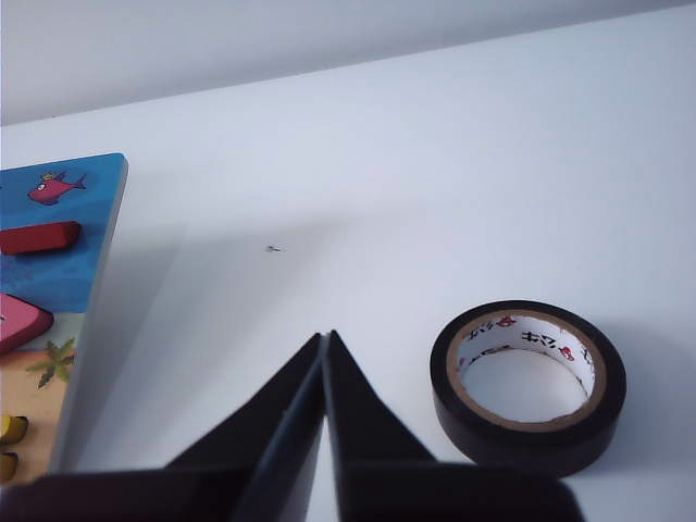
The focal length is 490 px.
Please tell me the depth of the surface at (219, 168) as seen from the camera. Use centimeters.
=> 39.2 centimeters
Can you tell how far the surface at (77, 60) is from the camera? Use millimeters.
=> 547 millimeters
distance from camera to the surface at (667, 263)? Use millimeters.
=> 234 millimeters
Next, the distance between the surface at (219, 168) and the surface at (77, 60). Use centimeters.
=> 29.1 centimeters
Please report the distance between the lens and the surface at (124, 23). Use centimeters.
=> 52.4 centimeters
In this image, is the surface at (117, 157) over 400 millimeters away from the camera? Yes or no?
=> no
